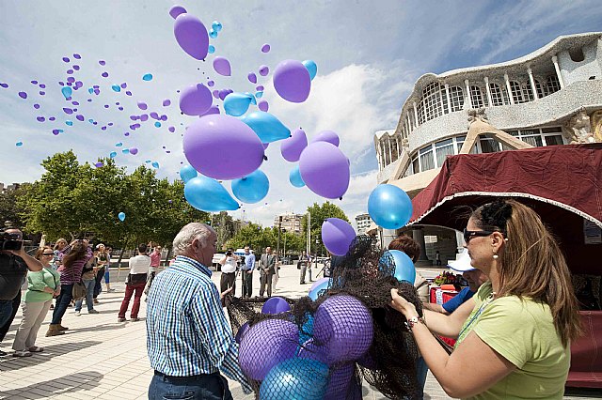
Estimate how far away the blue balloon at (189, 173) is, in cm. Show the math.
Opposite edges: (180, 179), (196, 170)
True size ≈ 21.9 cm
Size in pixels = √((196 - 180)² + (179 - 170)²) = 18 px
Focal length ≈ 300 px
Distance from the camera = focal length · true size / size in pixels = 300 · 21.9 / 18 = 365.0 cm
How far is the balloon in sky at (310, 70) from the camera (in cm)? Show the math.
Opposite edges: (303, 60), (313, 79)
True size ≈ 30.4 cm
Size in pixels = √((313 - 303)² + (79 - 60)²) = 21 px
Distance from the camera = focal length · true size / size in pixels = 300 · 30.4 / 21 = 434.3 cm
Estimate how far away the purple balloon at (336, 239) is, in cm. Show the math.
Opposite edges: (338, 218), (338, 256)
True size ≈ 32.7 cm
Size in pixels = 256 - 218 = 38 px
Distance from the camera = focal length · true size / size in pixels = 300 · 32.7 / 38 = 258.2 cm
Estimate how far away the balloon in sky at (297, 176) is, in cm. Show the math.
Opposite edges: (293, 168), (301, 187)
True size ≈ 26.1 cm
Size in pixels = √((301 - 293)² + (187 - 168)²) = 21 px
Distance from the camera = focal length · true size / size in pixels = 300 · 26.1 / 21 = 372.9 cm
